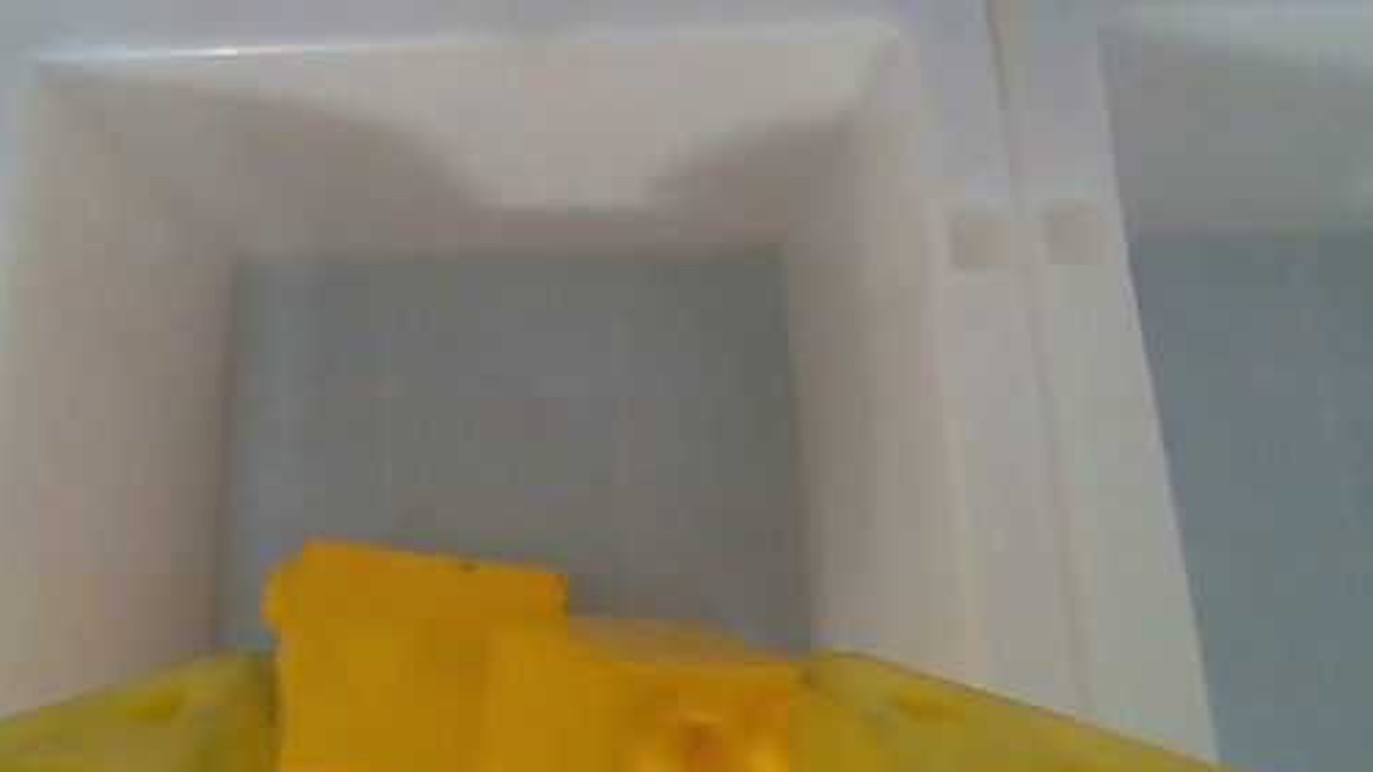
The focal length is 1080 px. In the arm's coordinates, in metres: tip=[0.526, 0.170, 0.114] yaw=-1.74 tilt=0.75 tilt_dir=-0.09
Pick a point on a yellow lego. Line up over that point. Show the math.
Yellow lego: pixel (379, 627)
Going straight down, the gripper lands at: (557, 689)
Error right in the picture ≈ -0.026 m
Error up in the picture ≈ 0.007 m
Picture right, in the arm's axes = (cos(yaw), sin(yaw)) = (cos(-1.74), sin(-1.74)) = (-0.168, -0.986)
Picture up, in the arm's axes = (-sin(yaw), cos(yaw)) = (0.986, -0.168)
Move = error right × picture right + error up × picture up = -0.026 × (-0.168, -0.986) + 0.007 × (0.986, -0.168) = (0.011, 0.024) m
Target = tip + move = (0.526, 0.170) + (0.011, 0.024) = (0.537, 0.194) m
Length of the move = √(0.011² + 0.024²) = 0.026 m
Lined up before moving (within 0.02 m)? 0.026 ≥ 0.02, so no
